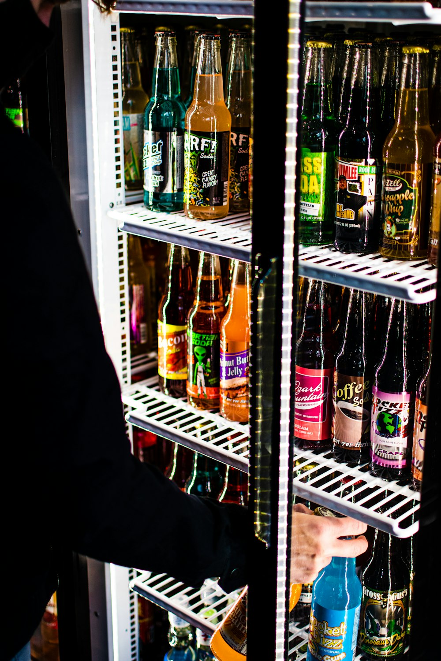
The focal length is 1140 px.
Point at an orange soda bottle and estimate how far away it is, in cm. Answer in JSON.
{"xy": [235, 348], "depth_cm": 148.5}
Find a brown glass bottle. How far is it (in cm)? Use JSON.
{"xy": [314, 371], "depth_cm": 138.3}
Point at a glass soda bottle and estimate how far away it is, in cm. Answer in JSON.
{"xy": [407, 165], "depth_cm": 126.2}
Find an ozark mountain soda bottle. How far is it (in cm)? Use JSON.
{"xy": [360, 158], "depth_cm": 129.4}
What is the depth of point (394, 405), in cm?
132.7
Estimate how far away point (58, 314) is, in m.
0.999
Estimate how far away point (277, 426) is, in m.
1.076
